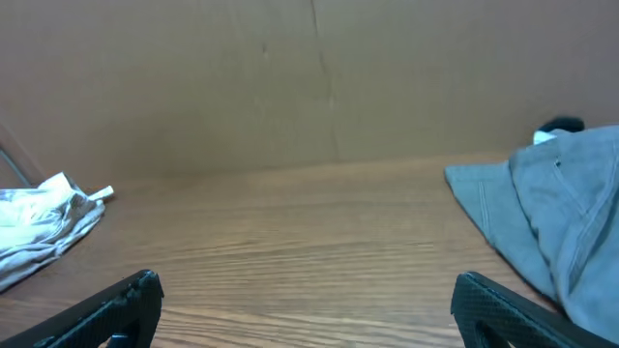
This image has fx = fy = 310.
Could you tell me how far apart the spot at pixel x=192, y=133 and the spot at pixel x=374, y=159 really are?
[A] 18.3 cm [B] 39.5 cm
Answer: [B] 39.5 cm
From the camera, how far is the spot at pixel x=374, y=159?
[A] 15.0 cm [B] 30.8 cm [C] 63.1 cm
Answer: [C] 63.1 cm
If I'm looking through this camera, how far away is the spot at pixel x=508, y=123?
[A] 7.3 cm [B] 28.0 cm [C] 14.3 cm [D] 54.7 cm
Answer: [D] 54.7 cm
